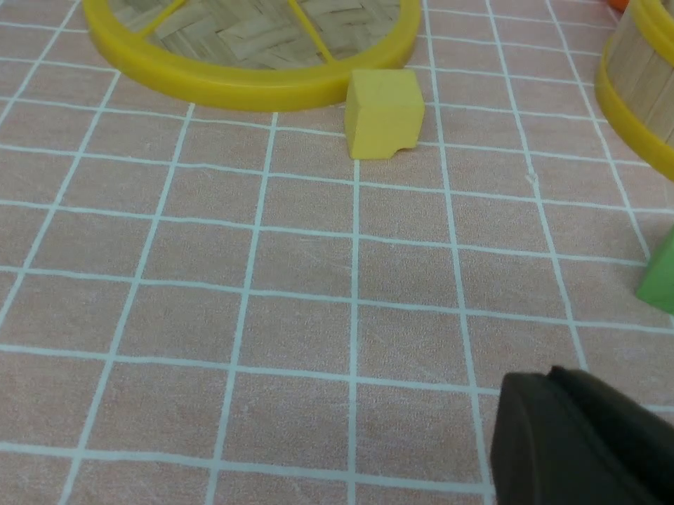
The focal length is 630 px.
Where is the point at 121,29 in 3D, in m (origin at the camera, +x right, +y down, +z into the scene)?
(-0.130, -0.135, 0.379)

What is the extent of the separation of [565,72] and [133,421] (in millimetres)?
363

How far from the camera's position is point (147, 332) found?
10.28 inches

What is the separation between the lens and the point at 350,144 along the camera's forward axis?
350 millimetres

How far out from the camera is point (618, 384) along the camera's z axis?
0.274 meters

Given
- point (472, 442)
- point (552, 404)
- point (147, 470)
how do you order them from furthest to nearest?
point (472, 442) > point (147, 470) > point (552, 404)

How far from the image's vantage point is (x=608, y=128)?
1.322ft

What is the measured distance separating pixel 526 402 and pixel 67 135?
307 mm

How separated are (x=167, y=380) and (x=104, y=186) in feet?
0.395

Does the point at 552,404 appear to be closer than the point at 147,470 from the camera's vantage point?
Yes

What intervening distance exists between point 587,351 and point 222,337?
0.520 ft

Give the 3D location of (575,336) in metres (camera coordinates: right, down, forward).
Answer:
(0.106, 0.037, 0.289)

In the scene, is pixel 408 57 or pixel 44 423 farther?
pixel 408 57

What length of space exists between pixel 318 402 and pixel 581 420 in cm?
16.0

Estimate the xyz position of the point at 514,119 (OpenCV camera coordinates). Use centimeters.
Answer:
(10.9, -8.2, 39.9)

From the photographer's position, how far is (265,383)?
0.827 feet

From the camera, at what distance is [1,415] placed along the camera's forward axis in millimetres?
228

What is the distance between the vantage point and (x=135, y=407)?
238 millimetres

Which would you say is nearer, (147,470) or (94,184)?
(147,470)

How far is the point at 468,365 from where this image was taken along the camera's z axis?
0.271m

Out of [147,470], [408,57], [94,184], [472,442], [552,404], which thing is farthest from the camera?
[408,57]

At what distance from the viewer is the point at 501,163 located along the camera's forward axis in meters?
0.368

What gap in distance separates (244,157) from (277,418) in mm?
157
